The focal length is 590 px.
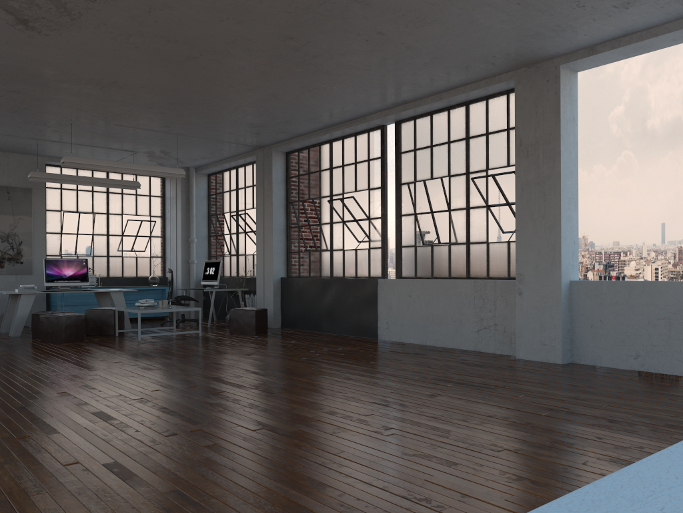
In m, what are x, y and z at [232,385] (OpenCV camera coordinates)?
(-0.96, 0.99, 5.18)

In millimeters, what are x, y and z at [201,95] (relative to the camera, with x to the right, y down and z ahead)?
(-1796, -2274, 7599)

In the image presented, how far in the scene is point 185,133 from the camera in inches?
381

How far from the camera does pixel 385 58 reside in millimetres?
6301

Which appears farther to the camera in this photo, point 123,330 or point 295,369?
point 123,330

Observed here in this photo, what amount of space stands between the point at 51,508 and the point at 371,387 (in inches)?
117

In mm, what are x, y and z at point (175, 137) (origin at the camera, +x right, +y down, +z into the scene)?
(-2786, -2269, 9899)

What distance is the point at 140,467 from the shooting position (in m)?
3.02

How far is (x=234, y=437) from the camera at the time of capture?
355 cm

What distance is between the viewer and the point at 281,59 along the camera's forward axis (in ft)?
20.8

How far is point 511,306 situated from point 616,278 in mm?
29556

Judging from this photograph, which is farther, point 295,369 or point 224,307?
point 224,307

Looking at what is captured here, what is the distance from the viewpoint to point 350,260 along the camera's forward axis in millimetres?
9411

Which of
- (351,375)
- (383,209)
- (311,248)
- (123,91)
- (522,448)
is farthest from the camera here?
(311,248)

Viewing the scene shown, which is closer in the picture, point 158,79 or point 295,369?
point 295,369

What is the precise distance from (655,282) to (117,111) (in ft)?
23.3

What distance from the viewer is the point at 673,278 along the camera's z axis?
30.4 m

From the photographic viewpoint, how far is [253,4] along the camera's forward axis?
5016 mm

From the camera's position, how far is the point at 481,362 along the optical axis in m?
6.45

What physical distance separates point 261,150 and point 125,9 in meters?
5.74

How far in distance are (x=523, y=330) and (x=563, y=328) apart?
46cm

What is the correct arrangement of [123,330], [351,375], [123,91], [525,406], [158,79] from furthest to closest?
[123,330] → [123,91] → [158,79] → [351,375] → [525,406]

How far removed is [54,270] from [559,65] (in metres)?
8.42
